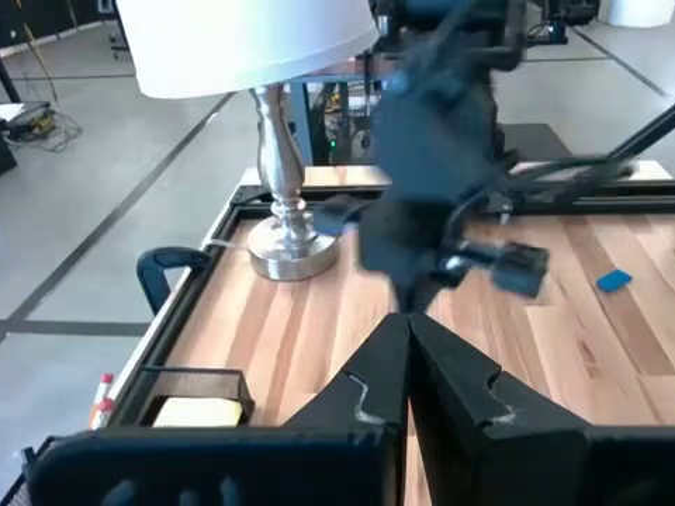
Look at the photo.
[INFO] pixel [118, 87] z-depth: 456.2 centimeters.
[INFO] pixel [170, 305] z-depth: 56.7 centimeters.
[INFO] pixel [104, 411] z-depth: 45.0 centimeters.
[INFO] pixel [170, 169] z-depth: 302.8 centimeters.
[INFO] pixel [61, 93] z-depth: 449.1 centimeters.
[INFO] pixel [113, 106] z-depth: 417.7 centimeters.
